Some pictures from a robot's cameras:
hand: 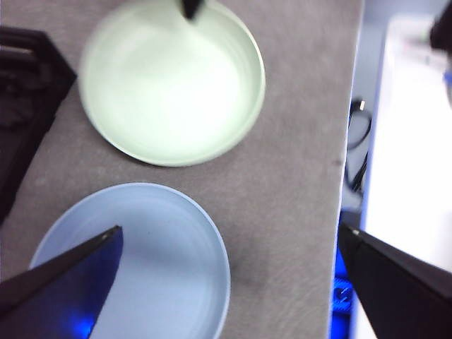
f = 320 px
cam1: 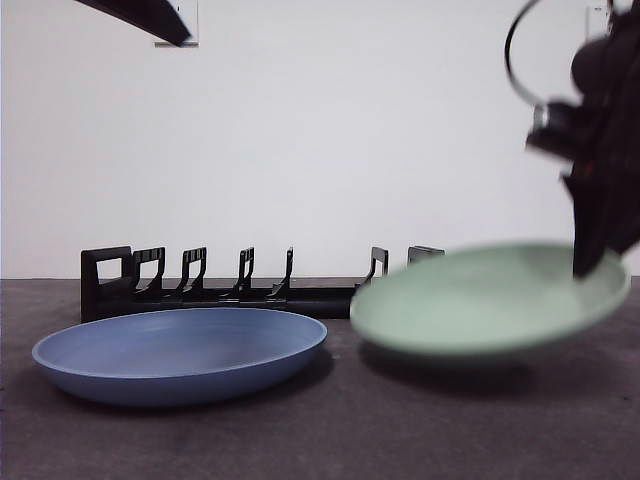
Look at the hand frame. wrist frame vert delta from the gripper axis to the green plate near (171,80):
Up: 3 centimetres
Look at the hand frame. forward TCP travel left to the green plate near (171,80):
32 centimetres
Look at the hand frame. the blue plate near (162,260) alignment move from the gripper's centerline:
Left: 7 centimetres, down: 13 centimetres
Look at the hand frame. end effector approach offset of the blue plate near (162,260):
16 centimetres
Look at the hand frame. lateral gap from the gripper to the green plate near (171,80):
Left: 8 centimetres
